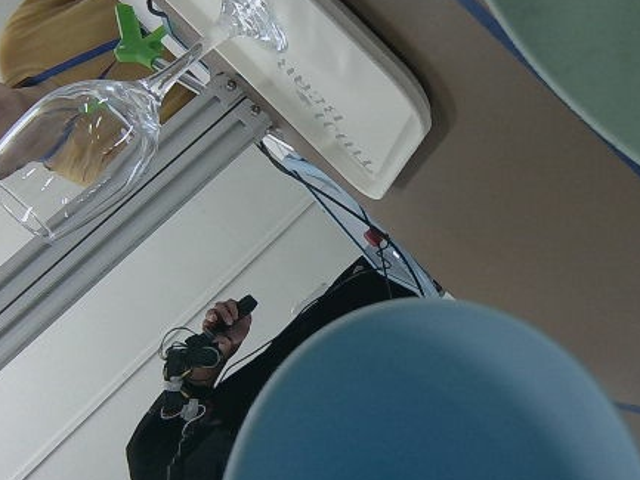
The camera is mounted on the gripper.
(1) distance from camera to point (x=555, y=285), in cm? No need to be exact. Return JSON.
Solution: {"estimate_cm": 41}
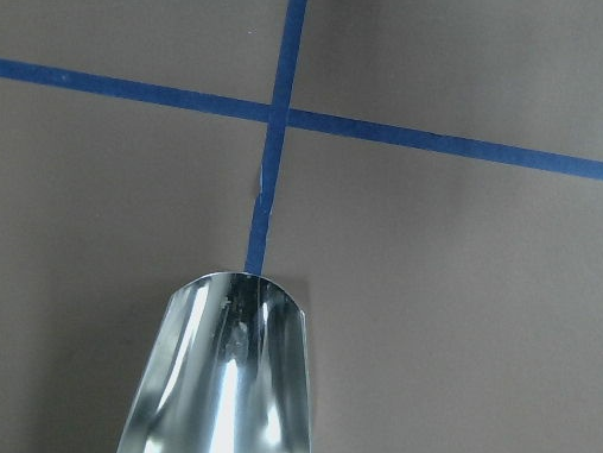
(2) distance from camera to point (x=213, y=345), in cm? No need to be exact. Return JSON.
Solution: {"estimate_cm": 29}
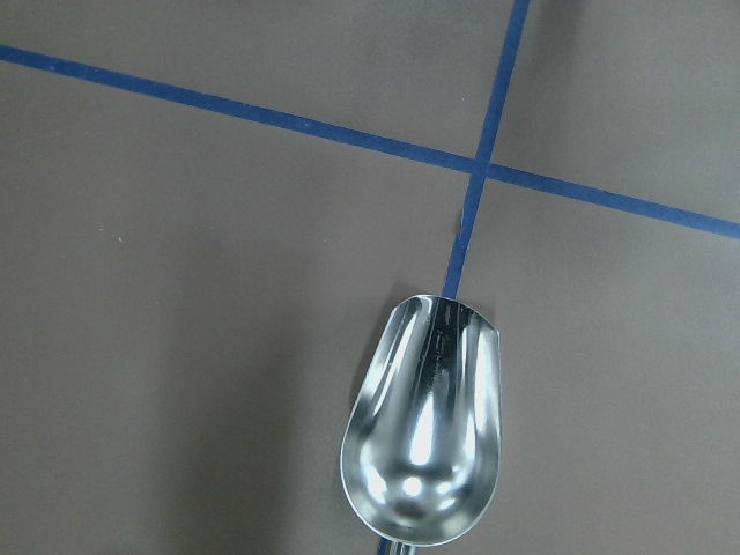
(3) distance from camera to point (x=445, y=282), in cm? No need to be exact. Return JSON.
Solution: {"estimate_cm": 36}
